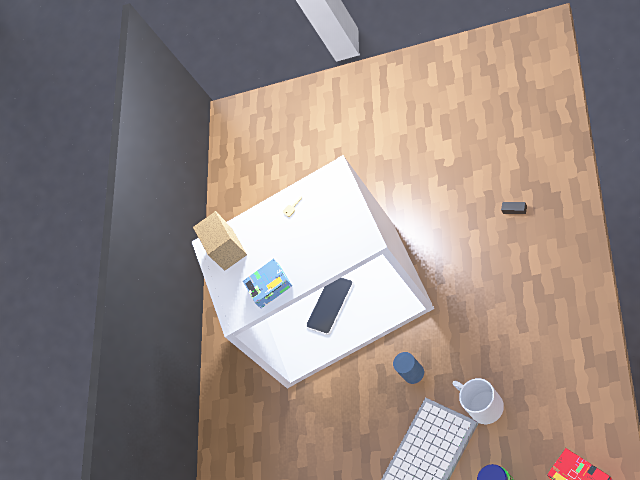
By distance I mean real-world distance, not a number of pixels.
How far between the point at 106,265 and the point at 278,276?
0.377m

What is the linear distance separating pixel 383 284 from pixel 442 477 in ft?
1.567

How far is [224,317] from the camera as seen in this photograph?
234.0 cm

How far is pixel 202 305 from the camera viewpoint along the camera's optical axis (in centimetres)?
276.6

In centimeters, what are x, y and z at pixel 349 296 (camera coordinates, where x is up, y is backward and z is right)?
(-13.0, -259.6, 6.8)

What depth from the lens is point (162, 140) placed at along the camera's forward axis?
274.8 centimetres

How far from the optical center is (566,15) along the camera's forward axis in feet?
8.965

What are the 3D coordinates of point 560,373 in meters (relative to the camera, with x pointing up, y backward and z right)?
(-0.275, -2.330, 0.496)

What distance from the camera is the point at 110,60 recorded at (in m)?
4.512

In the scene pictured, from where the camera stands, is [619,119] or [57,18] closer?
[619,119]

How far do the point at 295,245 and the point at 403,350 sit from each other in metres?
0.361

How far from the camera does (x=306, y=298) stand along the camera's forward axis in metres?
2.639

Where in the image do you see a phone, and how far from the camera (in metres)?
(329, 306), 2.595 metres

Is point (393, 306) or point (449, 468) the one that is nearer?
point (449, 468)

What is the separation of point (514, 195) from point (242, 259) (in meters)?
0.646

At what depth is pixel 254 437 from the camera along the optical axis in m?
2.545

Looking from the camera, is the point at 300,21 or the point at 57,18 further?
the point at 57,18

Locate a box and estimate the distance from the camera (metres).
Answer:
[267,283], 2.302 metres

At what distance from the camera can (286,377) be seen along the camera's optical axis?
8.349 feet
